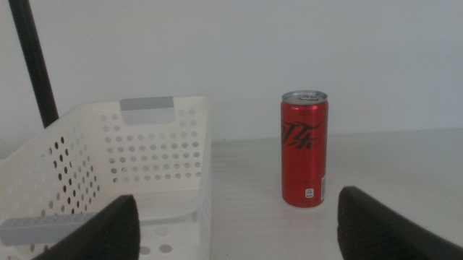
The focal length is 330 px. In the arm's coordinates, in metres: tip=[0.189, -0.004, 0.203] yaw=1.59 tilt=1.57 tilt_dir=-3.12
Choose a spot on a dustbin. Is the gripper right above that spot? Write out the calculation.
Dustbin: at (155, 145)
Spot straight below the gripper: below the picture
Gap right in the picture: about -0.115 m
Gap up in the picture: about 0.328 m
Picture right, in the arm's axes = (cos(yaw), sin(yaw)) = (cos(1.59), sin(1.59)) = (-0.019, 1.000)
Picture up, in the arm's axes = (-sin(yaw), cos(yaw)) = (-1.000, -0.019)
Move = gap right * picture right + gap up * picture up = -0.115 * (-0.019, 1.000) + 0.328 * (-1.000, -0.019) = (-0.326, -0.121) m
Goal = tip + move = (0.189, -0.004) + (-0.326, -0.121) = (-0.137, -0.125) m
Length of the move = sqrt((-0.326)^2 + (-0.121)^2) = 0.348 m
Lined up (within 0.02 m)? 0.348 >= 0.02, so no
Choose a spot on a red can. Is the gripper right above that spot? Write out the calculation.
Red can: at (304, 149)
Spot straight below the gripper: below the picture
Gap right in the picture: about 0.080 m
Gap up in the picture: about 0.257 m
Picture right, in the arm's axes = (cos(yaw), sin(yaw)) = (cos(1.59), sin(1.59)) = (-0.019, 1.000)
Picture up, in the arm's axes = (-sin(yaw), cos(yaw)) = (-1.000, -0.019)
Move = gap right * picture right + gap up * picture up = 0.080 * (-0.019, 1.000) + 0.257 * (-1.000, -0.019) = (-0.259, 0.075) m
Goal = tip + move = (0.189, -0.004) + (-0.259, 0.075) = (-0.070, 0.071) m
Length of the move = sqrt((-0.259)^2 + 0.075^2) = 0.270 m
Lined up (within 0.02 m)? 0.270 >= 0.02, so no
